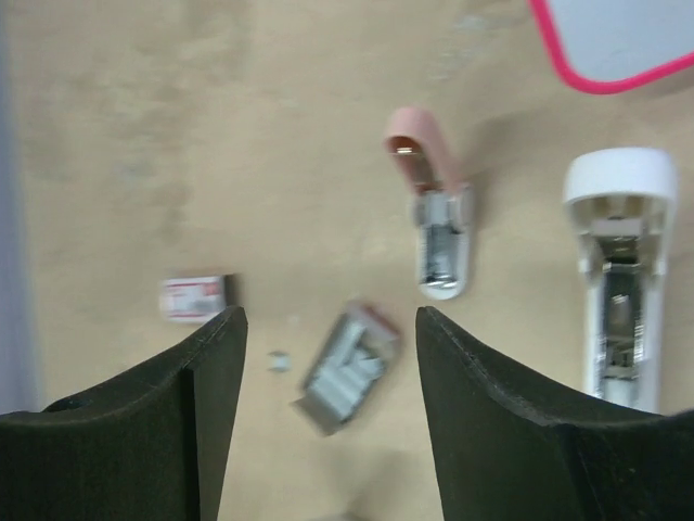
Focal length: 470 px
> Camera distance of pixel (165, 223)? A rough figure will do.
Looks like 41 cm.
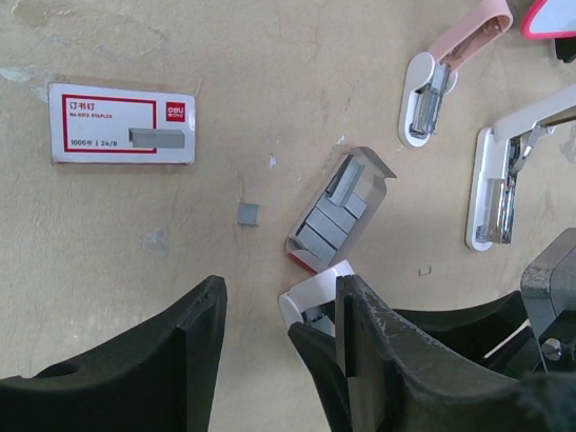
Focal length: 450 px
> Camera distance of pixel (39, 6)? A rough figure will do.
Looks like 22 cm.
